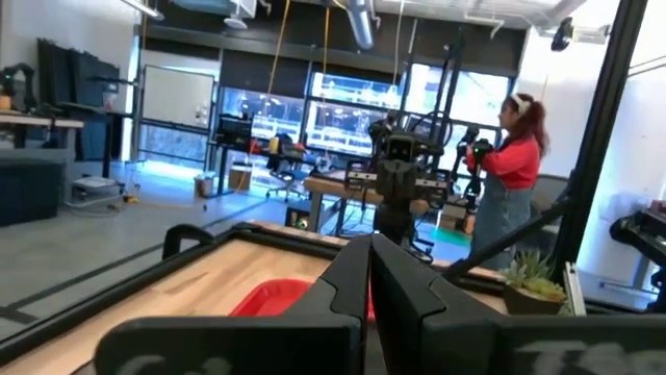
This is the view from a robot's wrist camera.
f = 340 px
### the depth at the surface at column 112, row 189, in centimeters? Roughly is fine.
380 centimeters or so.

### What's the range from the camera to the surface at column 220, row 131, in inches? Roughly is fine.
Looks like 198 inches.

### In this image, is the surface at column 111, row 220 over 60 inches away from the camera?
yes

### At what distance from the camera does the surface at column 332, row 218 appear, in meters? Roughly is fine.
3.18 meters, roughly.

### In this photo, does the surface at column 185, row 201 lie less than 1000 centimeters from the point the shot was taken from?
yes

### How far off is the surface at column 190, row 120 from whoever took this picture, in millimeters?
About 5054 millimeters.

